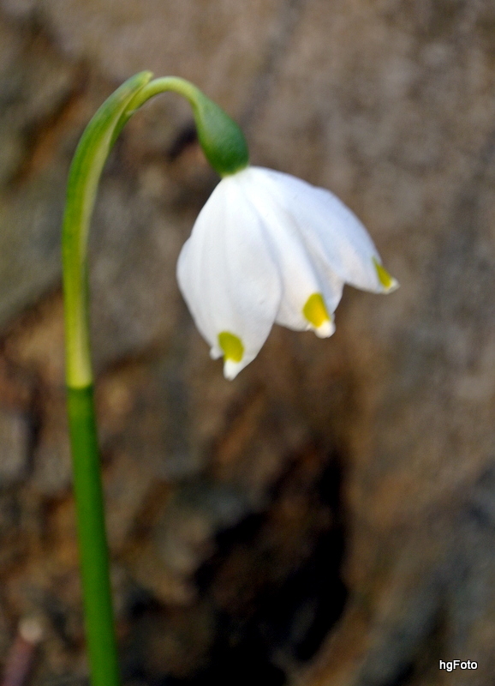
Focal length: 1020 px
If I'm looking through this camera, how far away is the white flower bell? Reply in plain English. The camera is separated from the white flower bell by 4.2 in.
If I'm looking through this camera, how far away is the white petal seen at x=230, y=273? Reply in plain English. The camera is separated from the white petal seen at x=230, y=273 by 4.3 in.
If I'm looking through this camera, how far away is the surface at x=317, y=293? Reply in plain English. The camera is separated from the surface at x=317, y=293 by 4.2 in.
If I'm looking through this camera, how far away is the surface at x=211, y=237? Reply in plain English. The camera is separated from the surface at x=211, y=237 by 4.4 in.
If I'm looking through this camera, how far away is the surface at x=203, y=284? Reply in plain English. The camera is separated from the surface at x=203, y=284 by 4.4 in.
If I'm looking through this camera, how far away is the surface at x=295, y=262? Reply in plain English. The camera is separated from the surface at x=295, y=262 by 4.2 in.
How far is the white petal seen at x=230, y=273 located from the white flower bell seen at x=271, y=262? Reply in plain English. The white petal seen at x=230, y=273 and the white flower bell seen at x=271, y=262 sit about 0.2 in from each other.
Q: distance between the surface at x=295, y=262 and the surface at x=211, y=237? Reply in plain English. The actual distance between the surface at x=295, y=262 and the surface at x=211, y=237 is close to 0.4 in.
